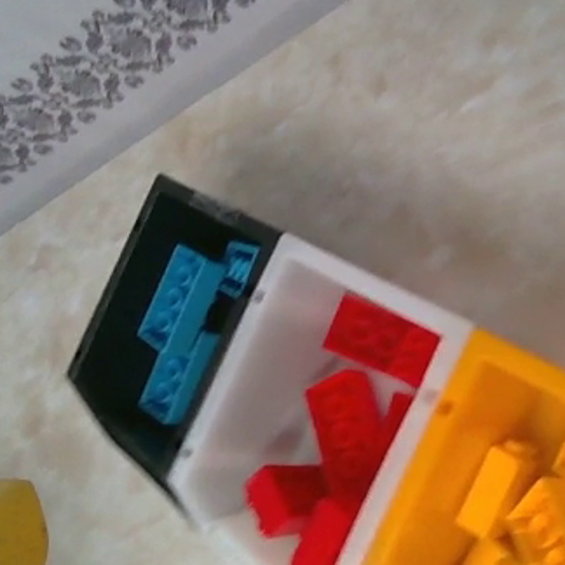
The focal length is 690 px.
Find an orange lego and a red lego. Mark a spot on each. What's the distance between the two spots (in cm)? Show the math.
Orange lego: at (504, 478), depth ≈ 30.4 cm
Red lego: at (283, 492), depth ≈ 35.3 cm
Offset across the image ≈ 10.7 cm
Depth offset = 35.3 - 30.4 = 4.9 cm
Straight-line distance = √(offset across the image² + depth offset²) = √(10.7² + 4.9²) = 11.8 cm
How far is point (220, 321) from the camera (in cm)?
45.0
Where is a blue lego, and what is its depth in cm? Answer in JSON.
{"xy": [175, 377], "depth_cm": 45.2}
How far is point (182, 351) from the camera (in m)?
0.44
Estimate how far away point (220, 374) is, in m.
0.35
